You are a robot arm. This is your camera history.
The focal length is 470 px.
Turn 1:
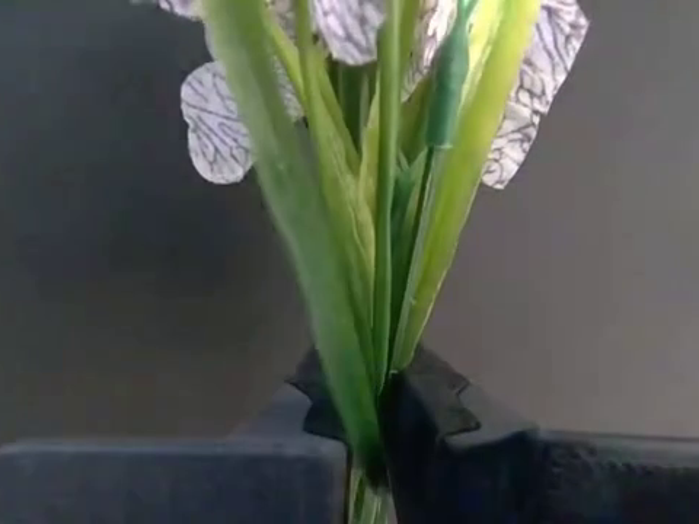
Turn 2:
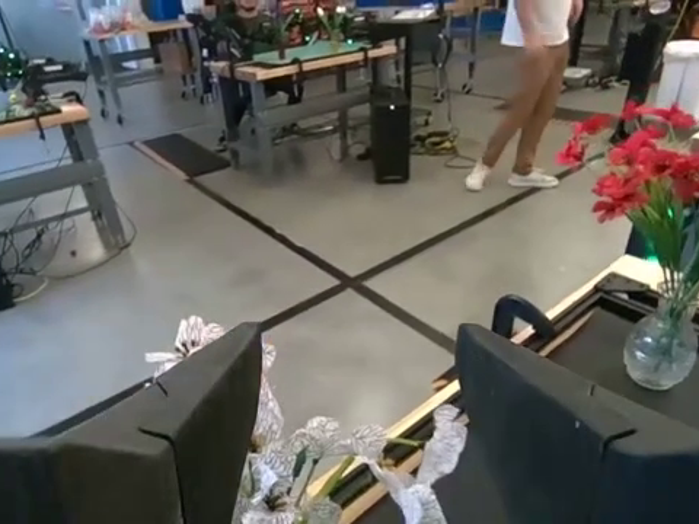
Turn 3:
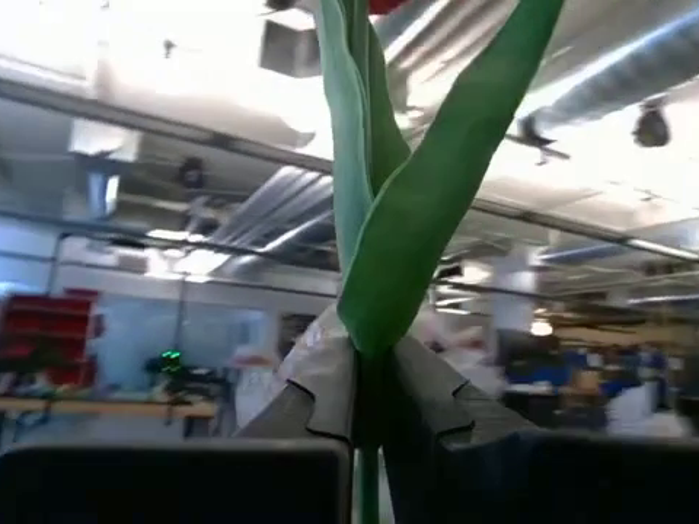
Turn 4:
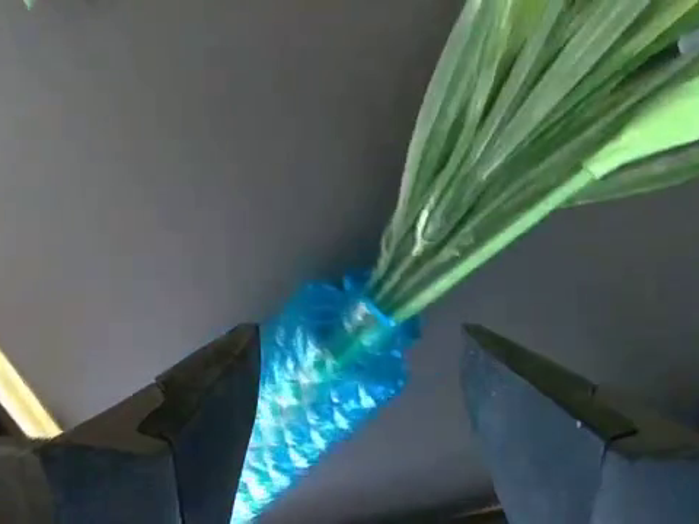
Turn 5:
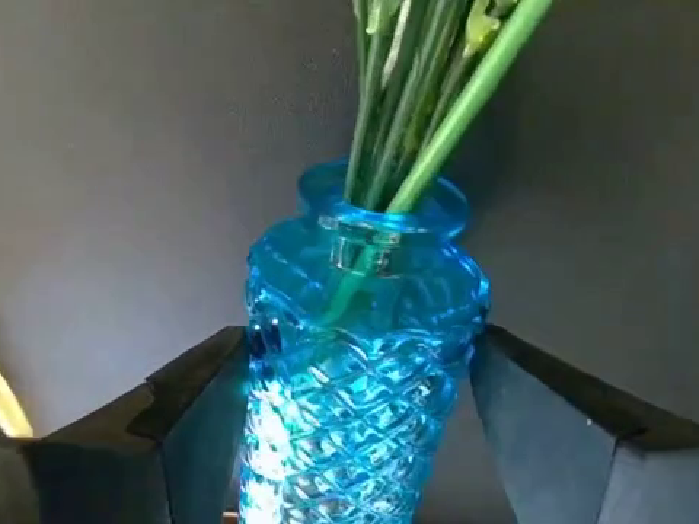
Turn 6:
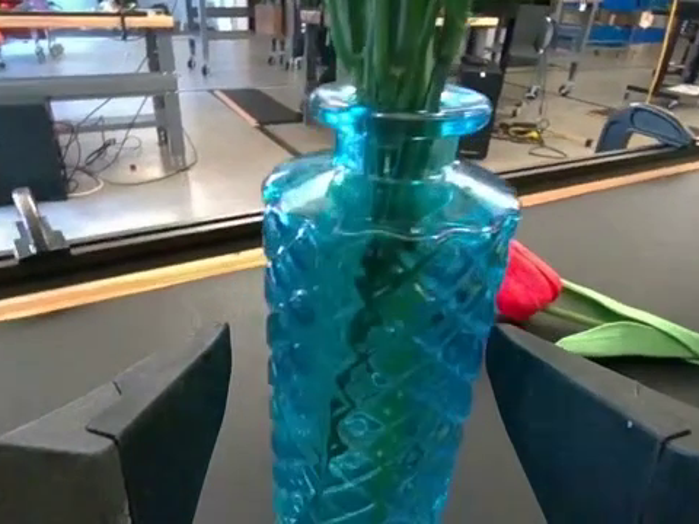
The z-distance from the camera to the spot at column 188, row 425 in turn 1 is 6.2 in.
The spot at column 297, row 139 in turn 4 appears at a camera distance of 7.2 in.
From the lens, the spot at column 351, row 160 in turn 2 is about 157.1 in away.
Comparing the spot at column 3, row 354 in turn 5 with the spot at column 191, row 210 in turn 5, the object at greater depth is the spot at column 3, row 354 in turn 5.
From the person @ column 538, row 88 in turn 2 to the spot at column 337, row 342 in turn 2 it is 81.6 in.
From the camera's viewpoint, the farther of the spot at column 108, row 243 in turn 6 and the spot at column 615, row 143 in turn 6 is the spot at column 615, row 143 in turn 6.
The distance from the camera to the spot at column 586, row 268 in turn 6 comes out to 12.5 in.
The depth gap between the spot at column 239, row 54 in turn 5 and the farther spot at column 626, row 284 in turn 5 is 0.9 in.
